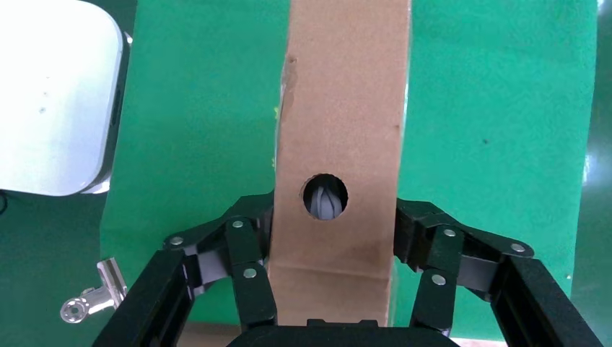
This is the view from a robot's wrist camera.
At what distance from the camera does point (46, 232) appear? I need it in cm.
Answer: From the look of it, point (46, 232) is 34.8 cm from the camera.
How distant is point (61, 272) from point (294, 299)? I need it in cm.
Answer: The distance separating point (294, 299) and point (61, 272) is roughly 35.4 cm.
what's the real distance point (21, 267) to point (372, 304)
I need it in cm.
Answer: In the real scene, point (21, 267) and point (372, 304) are separated by 41.3 cm, point to point.
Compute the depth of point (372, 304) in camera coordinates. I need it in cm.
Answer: From the look of it, point (372, 304) is 12.5 cm from the camera.
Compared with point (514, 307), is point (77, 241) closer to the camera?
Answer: no
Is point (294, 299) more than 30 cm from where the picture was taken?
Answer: no
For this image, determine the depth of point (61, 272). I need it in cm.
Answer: The z-distance from the camera to point (61, 272) is 34.8 cm.
